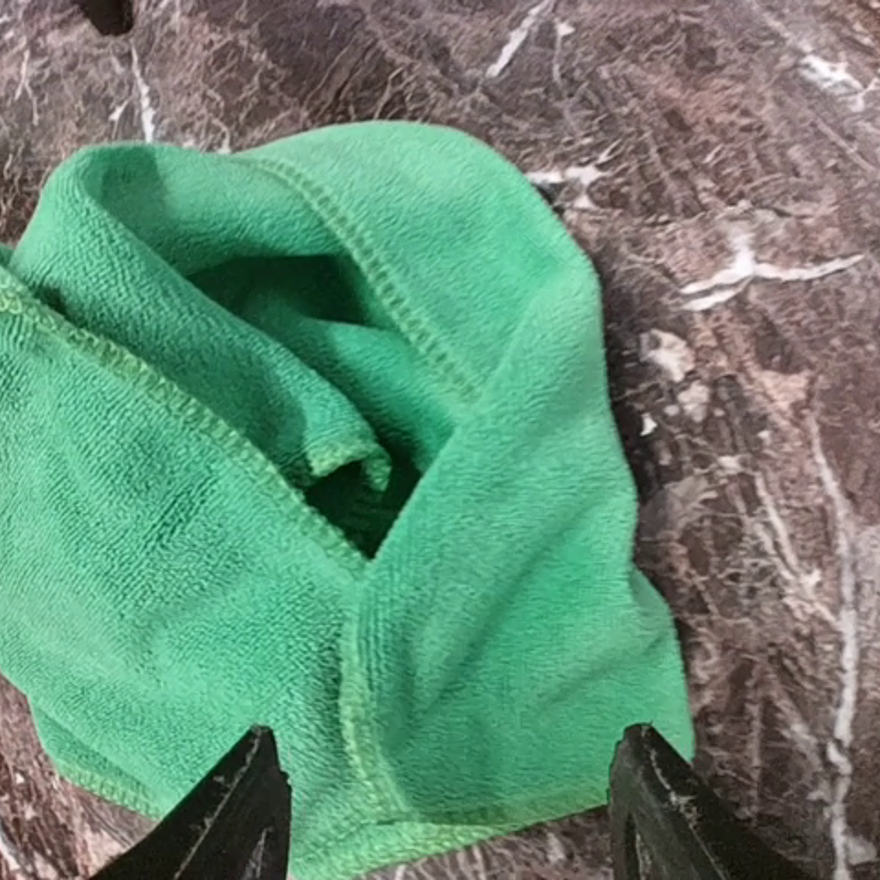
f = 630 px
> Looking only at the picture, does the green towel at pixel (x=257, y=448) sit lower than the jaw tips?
No.
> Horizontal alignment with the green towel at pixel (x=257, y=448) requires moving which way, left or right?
The answer is left.
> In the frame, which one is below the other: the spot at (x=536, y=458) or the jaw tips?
The jaw tips appear below the spot at (x=536, y=458) in the frame.
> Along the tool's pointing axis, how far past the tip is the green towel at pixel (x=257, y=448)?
5.4 centimetres along the approach axis.
